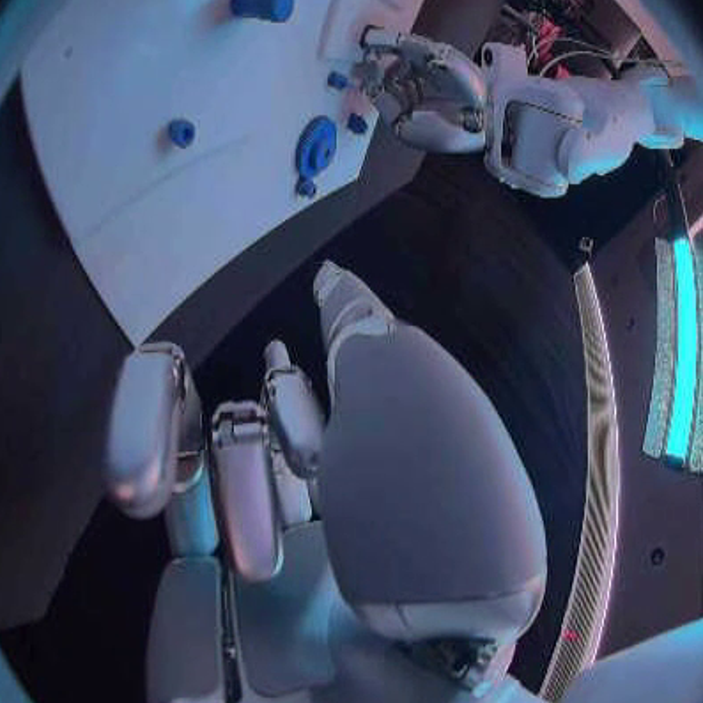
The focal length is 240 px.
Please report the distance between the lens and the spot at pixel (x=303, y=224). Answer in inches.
13.8in.
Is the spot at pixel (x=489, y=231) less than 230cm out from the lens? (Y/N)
Y.
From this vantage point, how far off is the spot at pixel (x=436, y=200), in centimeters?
129.3cm.
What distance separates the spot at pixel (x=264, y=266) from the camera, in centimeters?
32.5cm.
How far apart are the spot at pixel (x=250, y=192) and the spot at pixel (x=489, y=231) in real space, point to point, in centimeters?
153.6cm.
